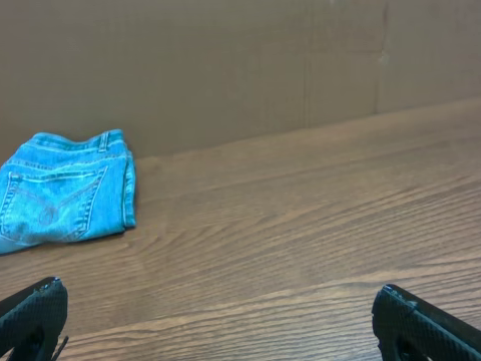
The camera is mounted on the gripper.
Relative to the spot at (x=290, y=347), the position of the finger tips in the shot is higher.
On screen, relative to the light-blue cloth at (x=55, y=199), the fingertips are lower.
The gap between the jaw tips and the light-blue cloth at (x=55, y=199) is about 42 cm.
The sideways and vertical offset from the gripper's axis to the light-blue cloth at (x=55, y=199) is 23 cm to the left and 15 cm down.
